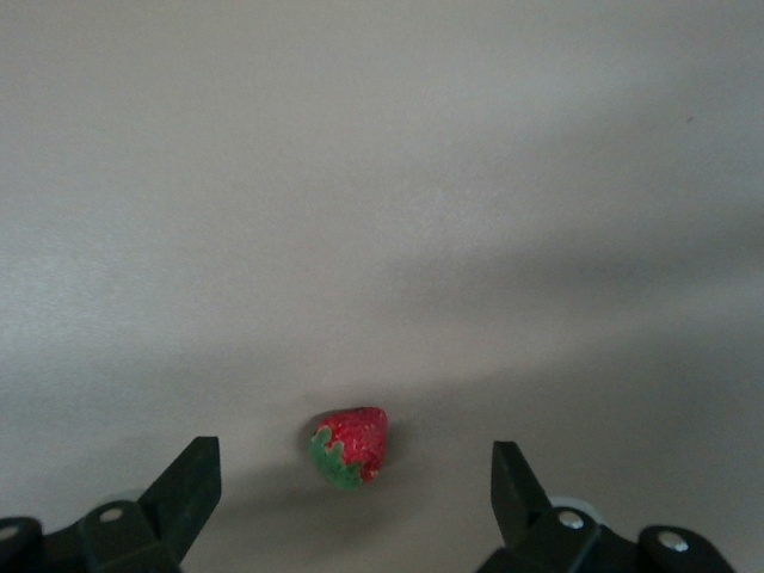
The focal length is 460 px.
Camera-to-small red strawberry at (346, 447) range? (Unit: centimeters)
18.3 centimeters

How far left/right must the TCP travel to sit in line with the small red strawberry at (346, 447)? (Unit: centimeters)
left by 0.5 centimeters

